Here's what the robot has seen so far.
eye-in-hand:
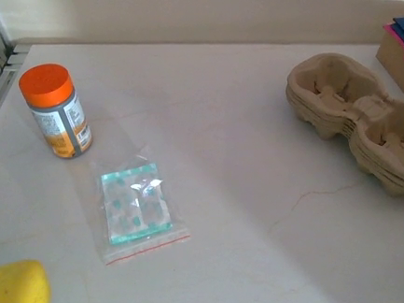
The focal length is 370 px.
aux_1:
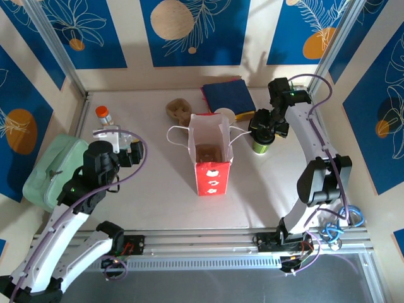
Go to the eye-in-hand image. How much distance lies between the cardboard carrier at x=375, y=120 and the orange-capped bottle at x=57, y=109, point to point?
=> 35.5 centimetres
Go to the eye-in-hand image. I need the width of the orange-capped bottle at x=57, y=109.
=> 5.0 centimetres
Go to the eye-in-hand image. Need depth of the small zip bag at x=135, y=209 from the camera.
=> 41.1 centimetres
